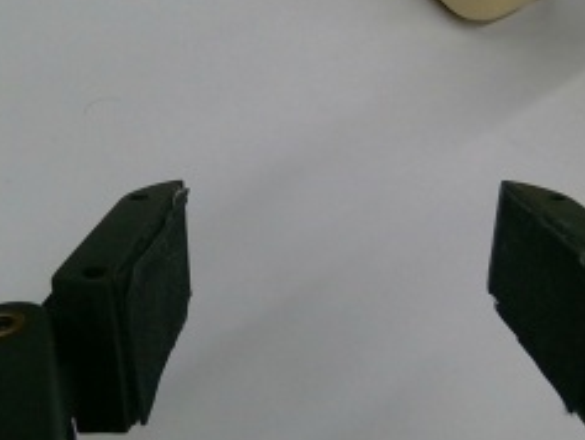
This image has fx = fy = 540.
Question: Between the surface at 489,102 and the surface at 443,275, what's closest to the camera?
Answer: the surface at 443,275

Question: Find the distance between the surface at 485,53 and the camera. I need it in meters.
Answer: 0.287 metres

Question: distance from camera to the surface at 193,119, in meters?
Answer: 0.249 metres

Question: The surface at 564,105 is how far from the camera, in meters?
Answer: 0.278 metres

